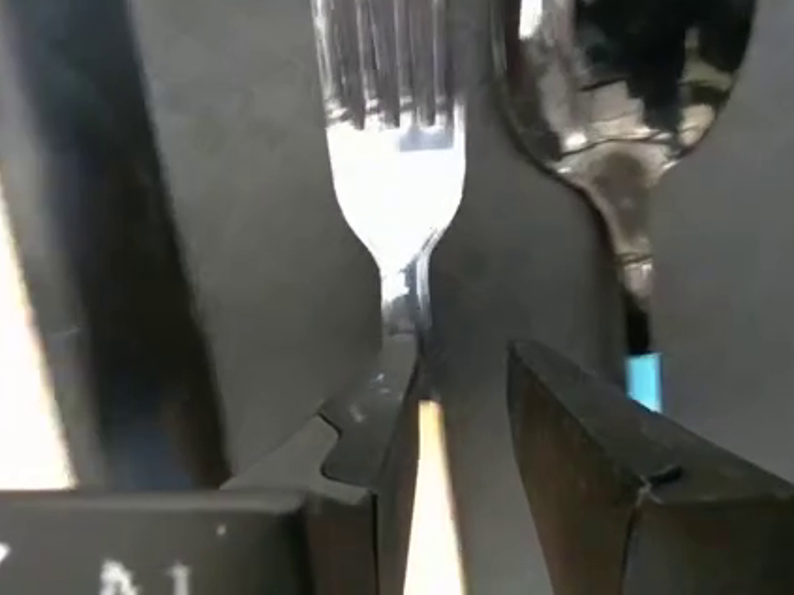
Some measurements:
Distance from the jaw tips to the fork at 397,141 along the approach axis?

1.3 cm

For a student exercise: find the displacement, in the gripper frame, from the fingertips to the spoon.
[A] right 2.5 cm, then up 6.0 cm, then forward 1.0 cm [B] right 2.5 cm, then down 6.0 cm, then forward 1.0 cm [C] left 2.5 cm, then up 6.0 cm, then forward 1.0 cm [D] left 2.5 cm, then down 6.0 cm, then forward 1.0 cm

A

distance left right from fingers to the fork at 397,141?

left 1.2 cm

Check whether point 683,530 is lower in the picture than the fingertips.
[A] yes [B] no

A

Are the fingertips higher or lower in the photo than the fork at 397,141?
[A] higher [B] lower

B

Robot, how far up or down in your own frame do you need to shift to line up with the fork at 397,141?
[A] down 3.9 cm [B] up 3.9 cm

B

